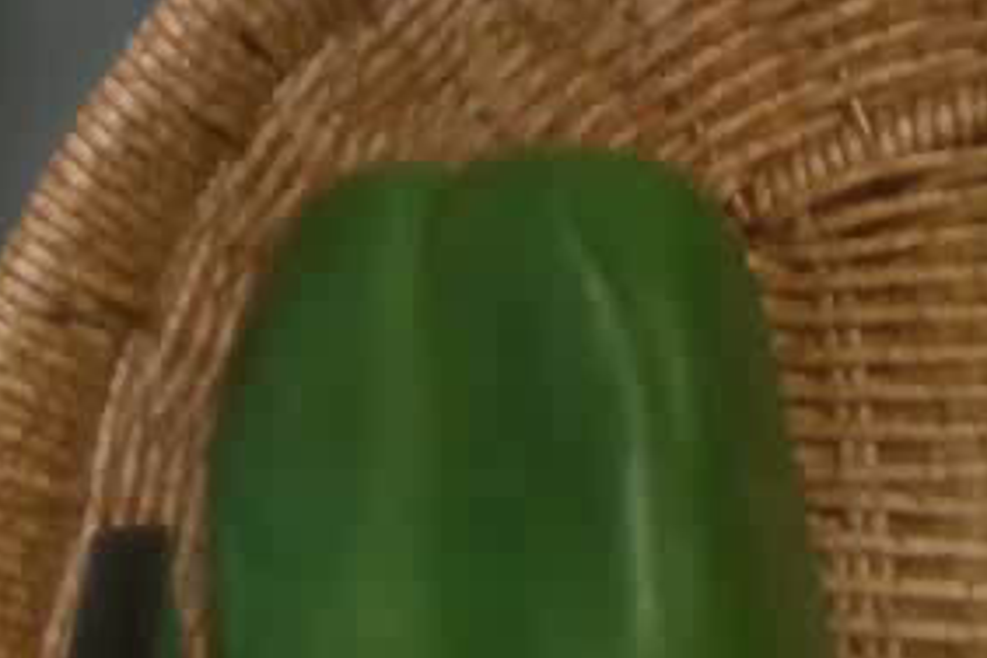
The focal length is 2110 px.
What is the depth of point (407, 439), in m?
0.232
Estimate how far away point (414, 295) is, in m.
0.240
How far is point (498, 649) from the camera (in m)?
0.220
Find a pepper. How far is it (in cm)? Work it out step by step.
Position in the image: (526, 498)
Endpoints: (209, 592), (795, 472)
Size in pixels = sqrt((795 - 209)^2 + (592 - 472)^2) = 598 px
Actual size: about 6.8 cm
Distance = focal length * actual size / size in pixels = 2110 * 6.8 / 598 = 24.0 cm
